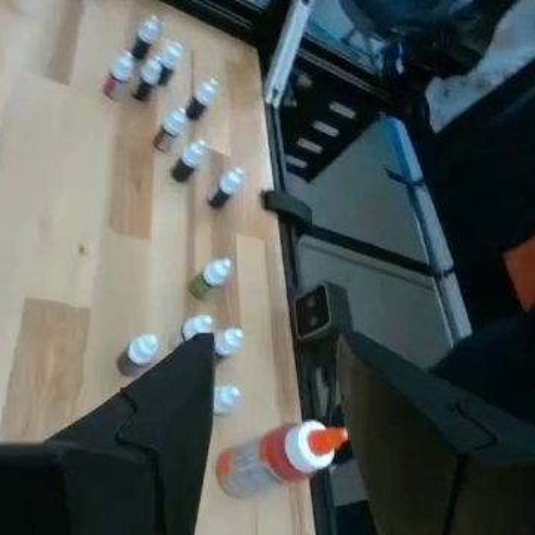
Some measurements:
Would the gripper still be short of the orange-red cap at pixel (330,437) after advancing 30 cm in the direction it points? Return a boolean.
False
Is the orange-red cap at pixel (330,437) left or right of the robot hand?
Should be right.
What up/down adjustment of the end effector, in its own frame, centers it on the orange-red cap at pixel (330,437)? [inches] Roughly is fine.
Move the gripper 5 in down.
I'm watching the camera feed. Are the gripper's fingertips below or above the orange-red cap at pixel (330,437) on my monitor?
The gripper's fingertips appear above the orange-red cap at pixel (330,437) in the image.
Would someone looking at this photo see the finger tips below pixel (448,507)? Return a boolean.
False.
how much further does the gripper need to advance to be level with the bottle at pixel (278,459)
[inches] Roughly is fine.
5 in.
